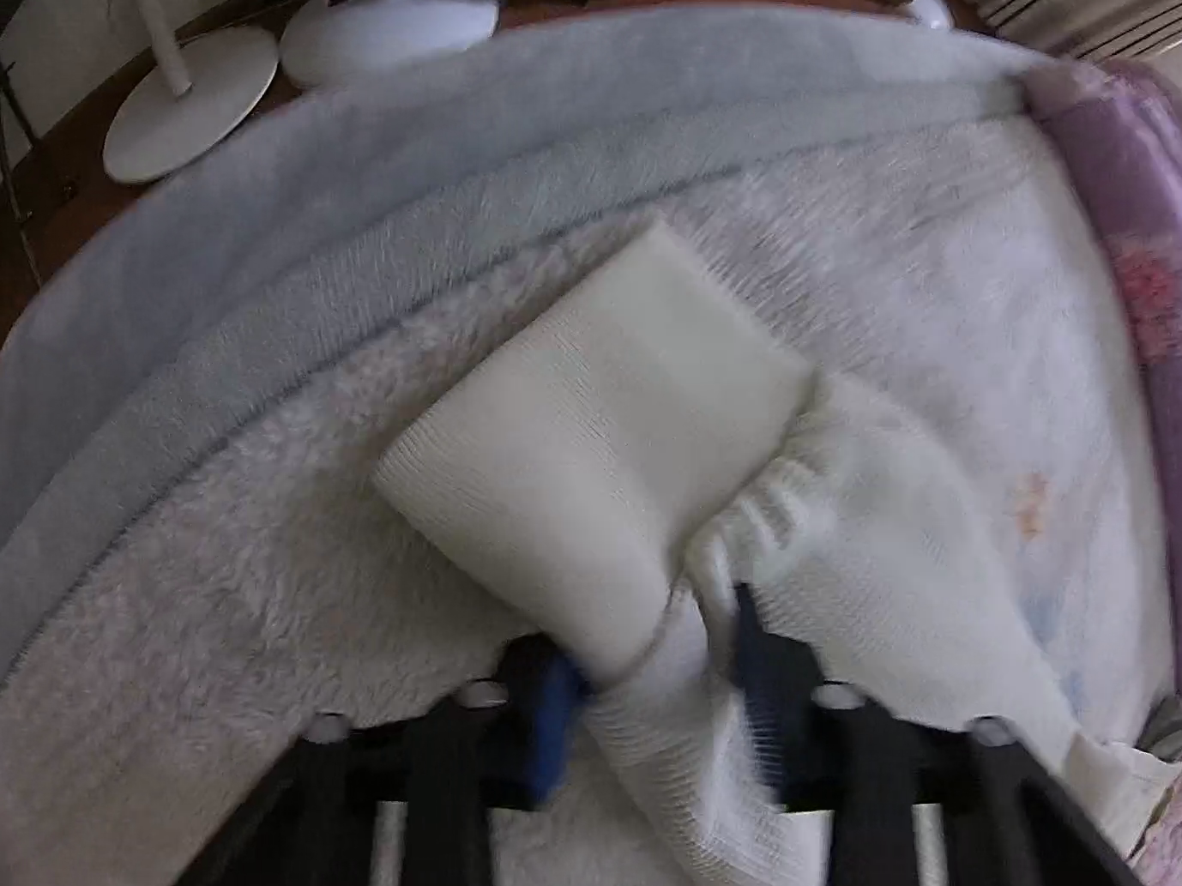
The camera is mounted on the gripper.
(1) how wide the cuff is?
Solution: 6.3 centimetres.
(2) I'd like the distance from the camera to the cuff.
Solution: 11.7 centimetres.
